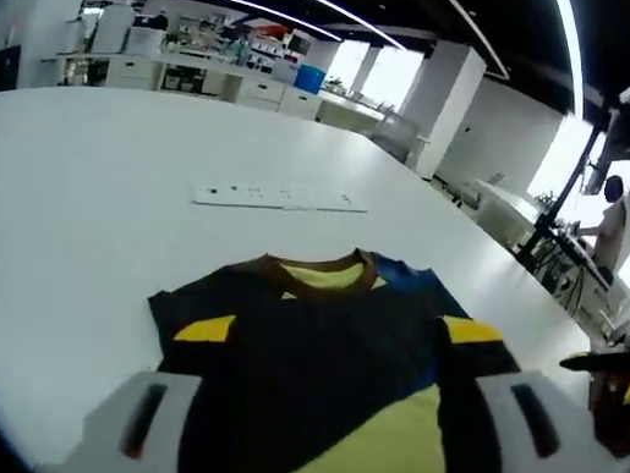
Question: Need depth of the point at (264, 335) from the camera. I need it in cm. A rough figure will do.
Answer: 19 cm

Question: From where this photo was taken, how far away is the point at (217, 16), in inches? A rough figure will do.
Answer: 163 in

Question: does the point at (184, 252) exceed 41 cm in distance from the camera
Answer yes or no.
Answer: no

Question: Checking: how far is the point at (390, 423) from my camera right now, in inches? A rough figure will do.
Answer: 6 in

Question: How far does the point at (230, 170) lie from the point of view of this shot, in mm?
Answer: 387 mm

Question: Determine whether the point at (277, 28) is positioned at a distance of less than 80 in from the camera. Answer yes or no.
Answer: no

